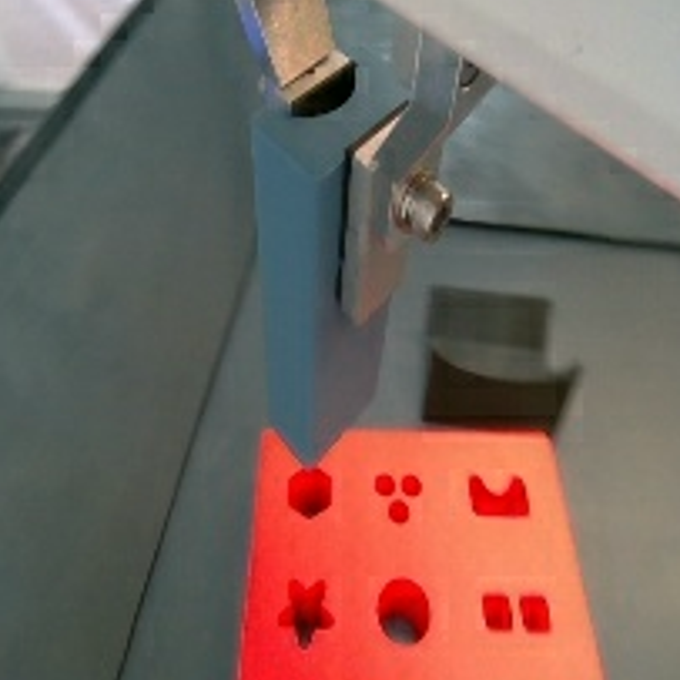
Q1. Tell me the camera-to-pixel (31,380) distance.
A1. Measured from the camera, pixel (31,380) is 375 mm away.

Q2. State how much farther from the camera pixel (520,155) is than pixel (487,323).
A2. Measured from the camera, pixel (520,155) sits behind pixel (487,323) by 95 mm.

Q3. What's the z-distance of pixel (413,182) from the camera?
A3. The distance between the lens and pixel (413,182) is 116 mm.

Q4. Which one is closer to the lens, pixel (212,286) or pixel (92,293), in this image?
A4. Comparing pixel (212,286) and pixel (92,293), the smaller distance from the camera belongs to pixel (92,293).

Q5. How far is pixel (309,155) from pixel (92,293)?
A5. The vector from pixel (309,155) to pixel (92,293) has a length of 376 mm.

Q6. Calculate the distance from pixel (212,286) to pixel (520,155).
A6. The segment joining pixel (212,286) and pixel (520,155) has a length of 372 mm.

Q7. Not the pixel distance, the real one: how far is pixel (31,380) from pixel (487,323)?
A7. distance from pixel (31,380) to pixel (487,323) is roughly 409 mm

